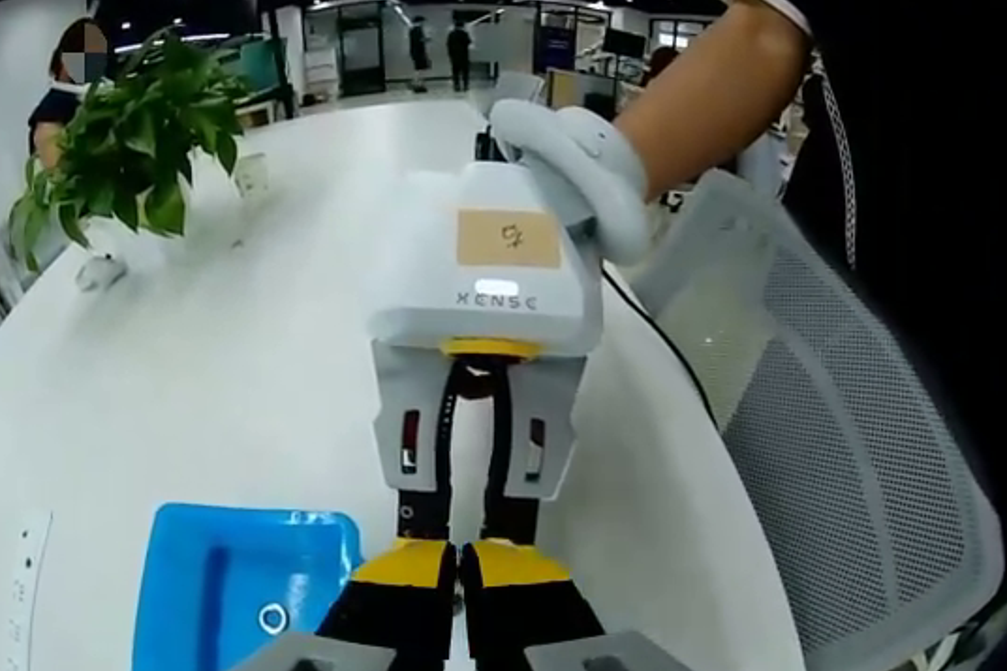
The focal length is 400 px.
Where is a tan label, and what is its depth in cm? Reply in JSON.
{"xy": [493, 237], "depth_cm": 9.4}
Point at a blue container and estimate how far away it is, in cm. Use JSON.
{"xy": [233, 577], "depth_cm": 18.7}
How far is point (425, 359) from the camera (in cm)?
15.6
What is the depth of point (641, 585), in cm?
18.7
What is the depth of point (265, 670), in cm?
4.3
